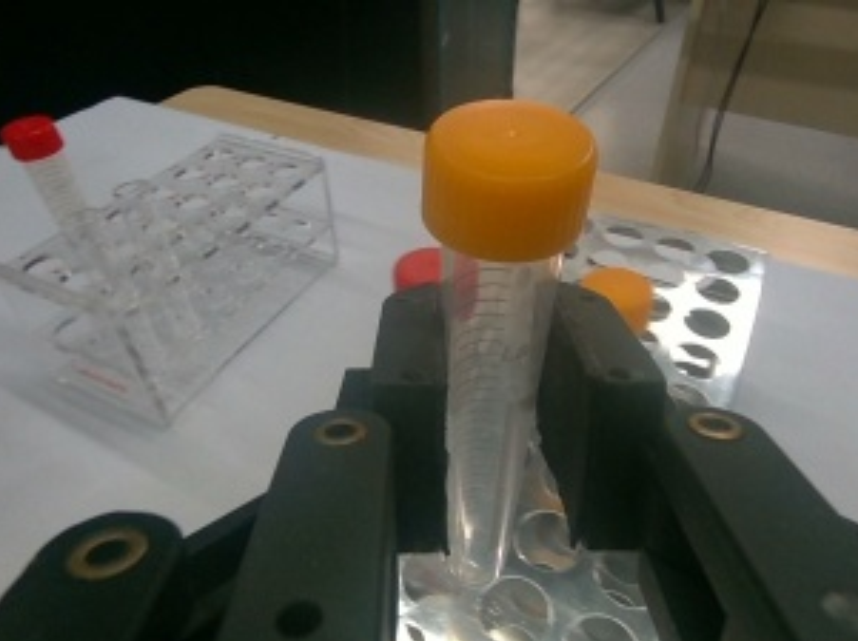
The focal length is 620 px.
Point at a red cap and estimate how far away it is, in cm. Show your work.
Position in the image: (29, 135)
Edges: (9, 148), (55, 125)
Span in the image = sqrt((55 - 9)**2 + (148 - 125)**2) = 51 px
Real span ~ 2.0 cm
Distance from the camera = focal length * real span / span in the image = 620 * 2.0 / 51 = 24.3 cm
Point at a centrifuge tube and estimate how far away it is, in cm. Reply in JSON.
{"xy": [511, 158], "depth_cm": 6.6}
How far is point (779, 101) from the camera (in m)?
1.377
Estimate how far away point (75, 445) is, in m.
0.295
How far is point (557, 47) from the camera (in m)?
2.773
